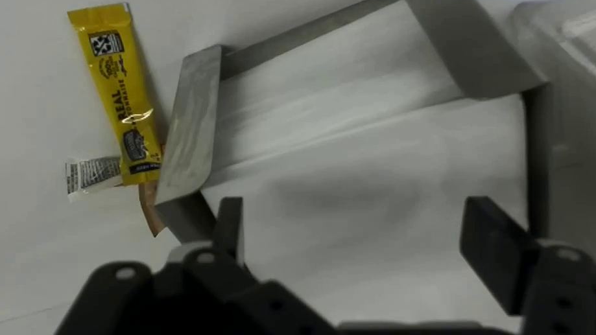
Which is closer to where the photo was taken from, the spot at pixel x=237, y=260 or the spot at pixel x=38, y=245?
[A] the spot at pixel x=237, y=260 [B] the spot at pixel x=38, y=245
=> A
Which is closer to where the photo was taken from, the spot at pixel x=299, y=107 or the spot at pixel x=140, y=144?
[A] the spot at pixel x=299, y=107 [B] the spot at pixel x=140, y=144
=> A
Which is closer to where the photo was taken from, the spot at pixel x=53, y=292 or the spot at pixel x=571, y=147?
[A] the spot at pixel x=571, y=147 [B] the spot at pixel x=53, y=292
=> A
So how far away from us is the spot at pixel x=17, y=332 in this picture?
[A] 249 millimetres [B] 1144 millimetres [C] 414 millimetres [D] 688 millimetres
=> C
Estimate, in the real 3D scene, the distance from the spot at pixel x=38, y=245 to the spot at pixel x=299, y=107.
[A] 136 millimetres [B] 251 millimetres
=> B
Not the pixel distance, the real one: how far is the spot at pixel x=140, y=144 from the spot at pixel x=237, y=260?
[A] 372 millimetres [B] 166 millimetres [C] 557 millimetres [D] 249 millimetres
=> B
